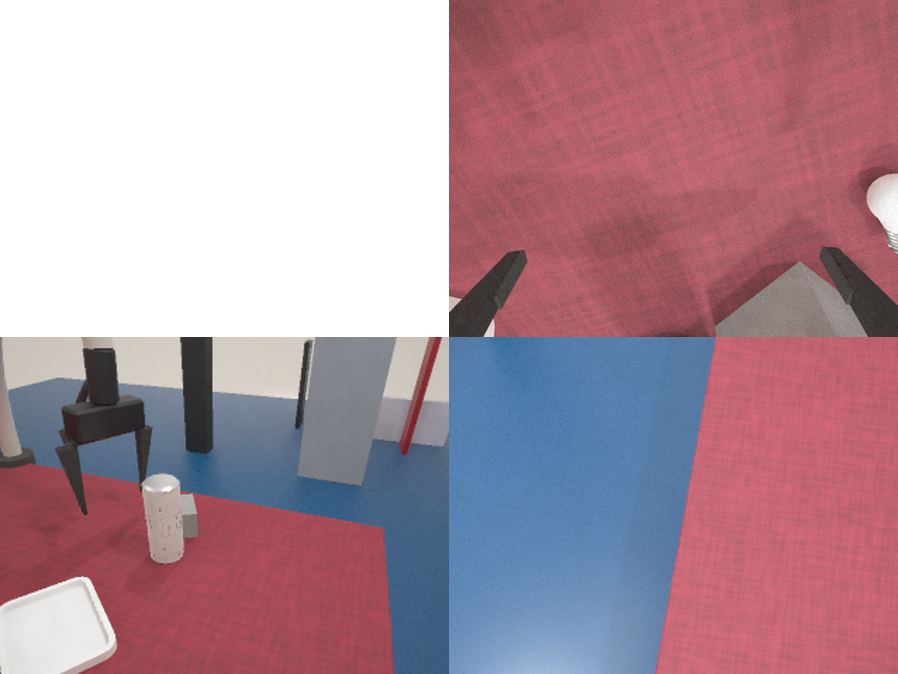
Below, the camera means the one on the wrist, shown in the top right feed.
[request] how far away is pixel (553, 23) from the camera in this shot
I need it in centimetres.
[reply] It's roughly 13 cm from the lens.
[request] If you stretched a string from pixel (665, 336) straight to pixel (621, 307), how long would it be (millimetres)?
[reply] The distance is about 37 mm.
